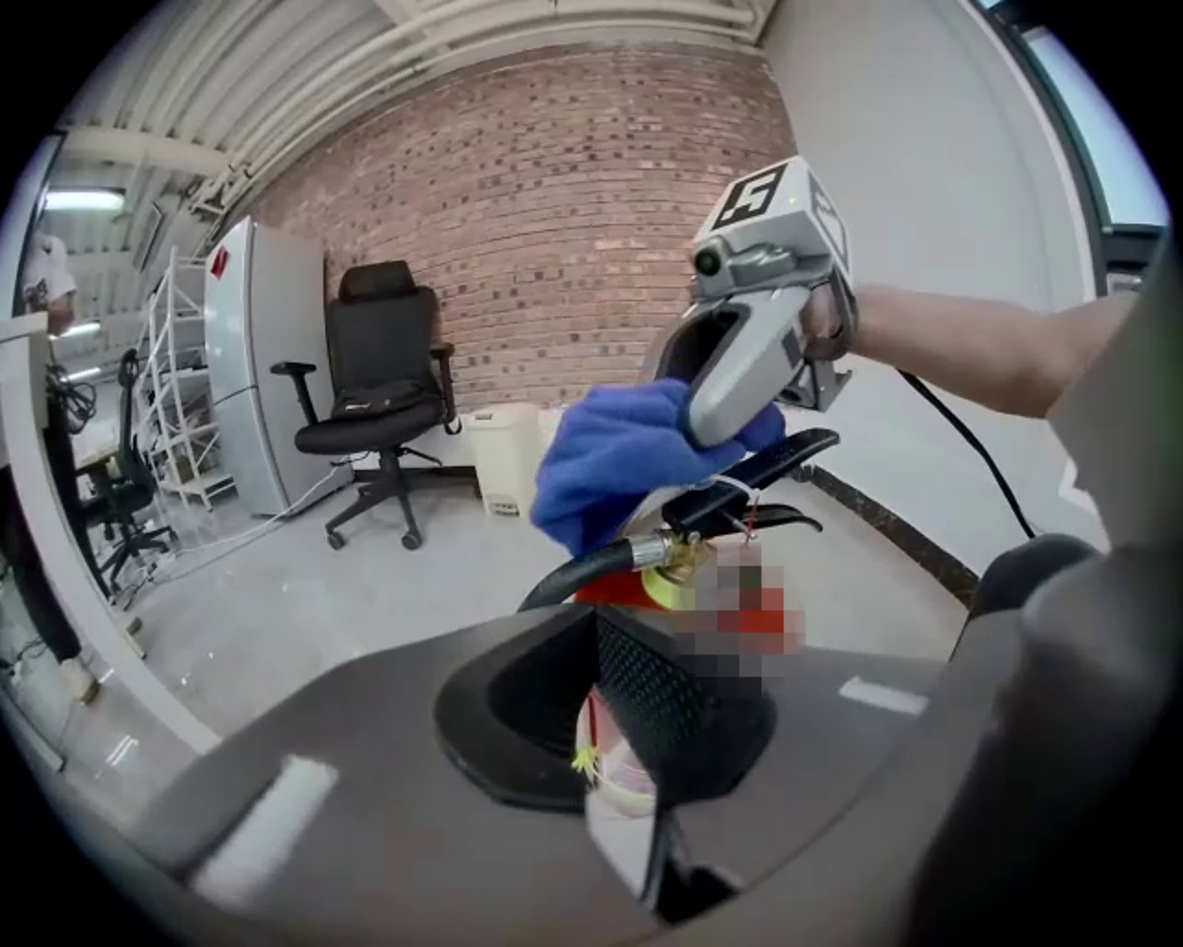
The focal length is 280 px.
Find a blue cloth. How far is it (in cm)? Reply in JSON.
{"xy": [618, 444], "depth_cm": 10.4}
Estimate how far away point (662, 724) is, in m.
0.061
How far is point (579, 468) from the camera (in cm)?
10.7
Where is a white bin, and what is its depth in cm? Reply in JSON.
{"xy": [503, 435], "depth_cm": 89.4}
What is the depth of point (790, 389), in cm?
16.3
